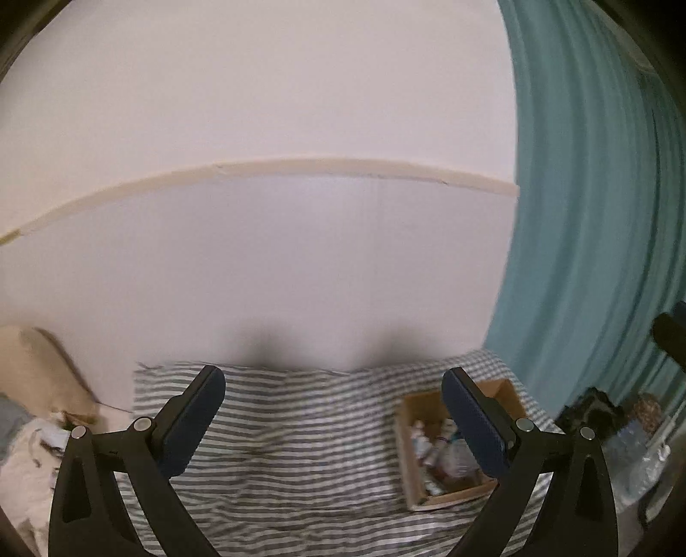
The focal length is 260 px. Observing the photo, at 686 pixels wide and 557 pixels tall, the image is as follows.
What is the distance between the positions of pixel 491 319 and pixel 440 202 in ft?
1.179

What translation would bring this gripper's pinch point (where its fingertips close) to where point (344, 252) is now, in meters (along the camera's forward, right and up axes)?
(0.317, 0.020, 0.103)

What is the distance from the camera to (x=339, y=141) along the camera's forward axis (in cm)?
36.1

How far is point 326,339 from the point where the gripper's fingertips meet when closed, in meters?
0.400

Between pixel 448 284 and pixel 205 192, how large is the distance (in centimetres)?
48.8

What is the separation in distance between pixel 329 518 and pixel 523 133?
2.634 ft

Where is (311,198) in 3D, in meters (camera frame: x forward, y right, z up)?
(0.397, -0.033, 0.147)

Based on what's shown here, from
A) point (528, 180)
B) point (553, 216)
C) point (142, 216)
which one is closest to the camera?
point (142, 216)

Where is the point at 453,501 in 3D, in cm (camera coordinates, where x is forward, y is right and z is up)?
(24.9, 16.8, -29.2)

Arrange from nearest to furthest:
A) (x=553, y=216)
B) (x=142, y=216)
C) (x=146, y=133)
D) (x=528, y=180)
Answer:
1. (x=146, y=133)
2. (x=142, y=216)
3. (x=528, y=180)
4. (x=553, y=216)

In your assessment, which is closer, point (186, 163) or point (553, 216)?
point (186, 163)

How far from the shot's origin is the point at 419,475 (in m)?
0.273

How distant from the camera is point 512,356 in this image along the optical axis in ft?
2.430

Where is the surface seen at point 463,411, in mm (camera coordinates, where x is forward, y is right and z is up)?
(85, 50, -46)

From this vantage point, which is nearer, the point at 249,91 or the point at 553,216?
the point at 249,91

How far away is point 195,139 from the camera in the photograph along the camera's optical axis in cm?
32.5

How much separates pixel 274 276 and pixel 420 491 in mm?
408

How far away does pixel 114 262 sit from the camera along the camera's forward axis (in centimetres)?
38.4

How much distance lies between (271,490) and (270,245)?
0.419 m

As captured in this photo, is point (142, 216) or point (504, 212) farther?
point (504, 212)

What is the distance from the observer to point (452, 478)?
0.988ft

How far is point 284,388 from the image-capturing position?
495mm

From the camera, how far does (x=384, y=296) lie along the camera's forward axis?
0.500 meters

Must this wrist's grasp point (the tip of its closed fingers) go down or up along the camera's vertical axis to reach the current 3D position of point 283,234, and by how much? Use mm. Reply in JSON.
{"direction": "up", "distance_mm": 129}

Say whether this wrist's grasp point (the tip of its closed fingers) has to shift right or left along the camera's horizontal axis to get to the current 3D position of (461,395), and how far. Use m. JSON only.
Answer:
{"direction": "right", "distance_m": 0.051}

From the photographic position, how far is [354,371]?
1.783 feet

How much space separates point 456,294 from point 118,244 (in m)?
0.697
